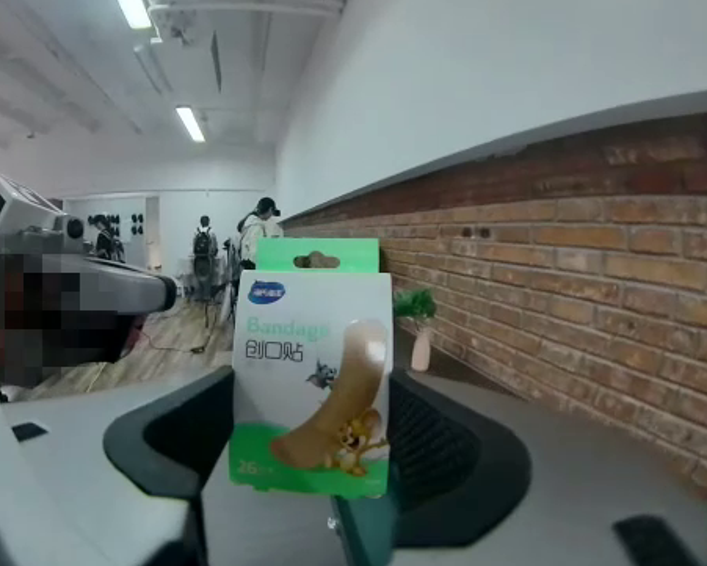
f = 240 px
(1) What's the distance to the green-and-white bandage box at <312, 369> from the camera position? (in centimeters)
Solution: 8.9 cm
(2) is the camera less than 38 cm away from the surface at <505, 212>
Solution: no
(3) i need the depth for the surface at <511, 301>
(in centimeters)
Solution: 65.0 cm
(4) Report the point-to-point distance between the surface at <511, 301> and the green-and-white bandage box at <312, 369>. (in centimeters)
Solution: 74.0 cm
